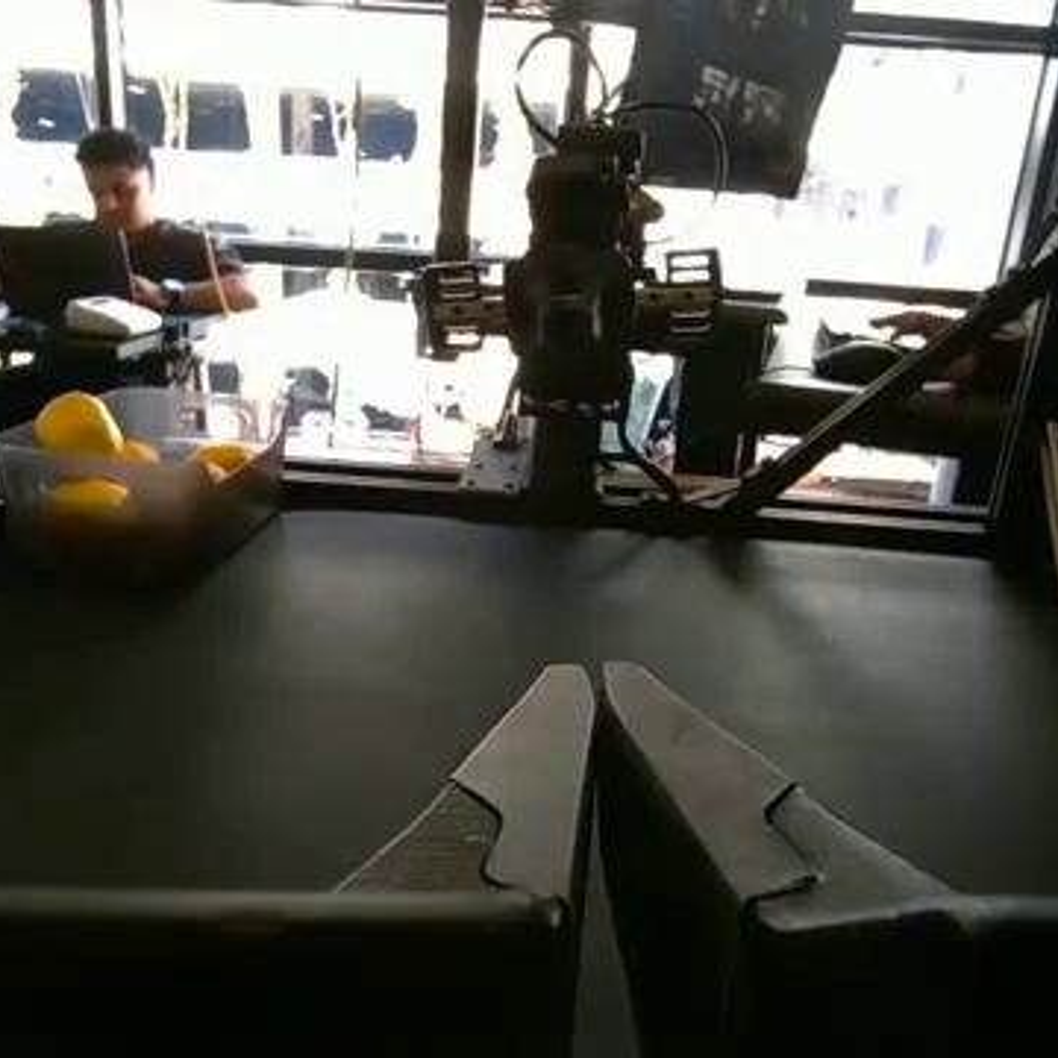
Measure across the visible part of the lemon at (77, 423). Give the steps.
Real span ~ 5.2 cm
Opposite edges: (36, 420), (118, 426)
Apparent span = sqrt((118 - 36)**2 + (426 - 420)**2) = 82 px
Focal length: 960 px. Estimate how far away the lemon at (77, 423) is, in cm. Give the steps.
Distance from the camera = focal length * real span / apparent span = 960 * 5.2 / 82 = 60.9 cm
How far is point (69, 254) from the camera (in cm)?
222.6
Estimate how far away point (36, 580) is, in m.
0.588
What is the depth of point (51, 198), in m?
2.767
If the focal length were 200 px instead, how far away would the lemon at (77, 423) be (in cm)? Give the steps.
Distance from the camera = focal length * real span / apparent span = 200 * 5.2 / 82 = 12.7 cm
